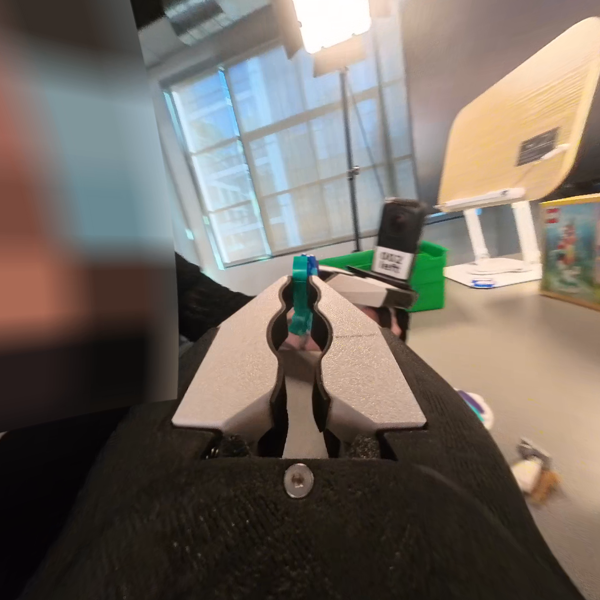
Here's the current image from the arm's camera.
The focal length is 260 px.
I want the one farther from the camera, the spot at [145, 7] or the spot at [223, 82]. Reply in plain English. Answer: Between the spot at [145, 7] and the spot at [223, 82], the greater distance from the camera belongs to the spot at [223, 82].
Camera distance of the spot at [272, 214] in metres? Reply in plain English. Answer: The camera sees the spot at [272, 214] at a depth of 3.09m.
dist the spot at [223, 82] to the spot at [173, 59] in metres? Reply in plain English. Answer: A string stretched from the spot at [223, 82] to the spot at [173, 59] would measure 0.52m.
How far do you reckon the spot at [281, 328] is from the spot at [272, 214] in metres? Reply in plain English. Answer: Between the spot at [281, 328] and the spot at [272, 214], the distance is 3.18m.
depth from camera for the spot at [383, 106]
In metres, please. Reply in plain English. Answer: As far as I can tell, the spot at [383, 106] is 2.54m from the camera.
